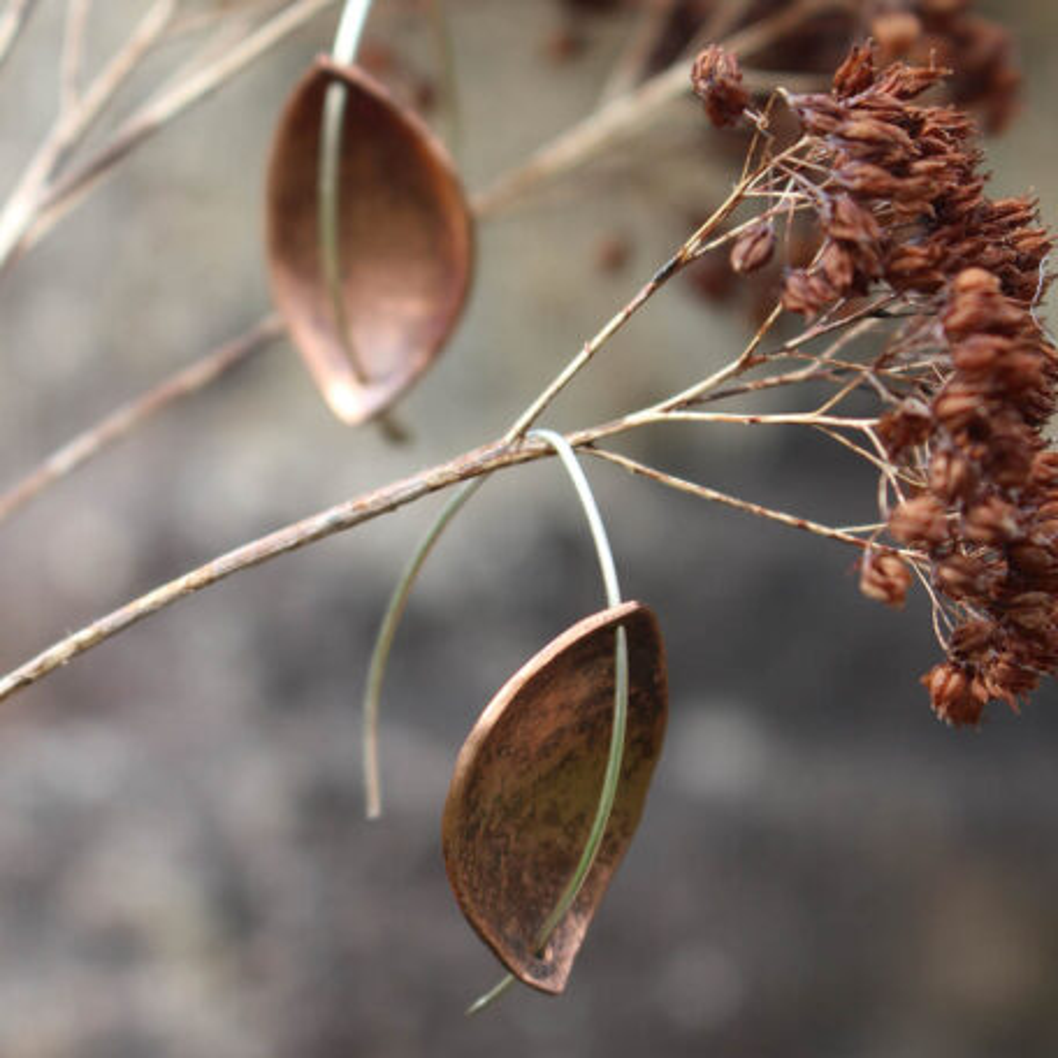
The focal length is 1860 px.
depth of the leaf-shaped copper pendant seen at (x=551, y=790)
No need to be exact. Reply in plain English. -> The leaf-shaped copper pendant seen at (x=551, y=790) has a depth from the camera of 5in.
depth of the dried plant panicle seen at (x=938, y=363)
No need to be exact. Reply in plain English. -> The dried plant panicle seen at (x=938, y=363) has a depth from the camera of 5in.
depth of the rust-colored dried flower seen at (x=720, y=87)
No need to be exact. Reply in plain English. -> The rust-colored dried flower seen at (x=720, y=87) has a depth from the camera of 5in.
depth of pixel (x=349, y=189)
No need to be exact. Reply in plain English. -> Pixel (x=349, y=189) has a depth from the camera of 6in.
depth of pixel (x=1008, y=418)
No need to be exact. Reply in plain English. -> Pixel (x=1008, y=418) has a depth from the camera of 4in.
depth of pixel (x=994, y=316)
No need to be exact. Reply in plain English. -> Pixel (x=994, y=316) has a depth from the camera of 4in.
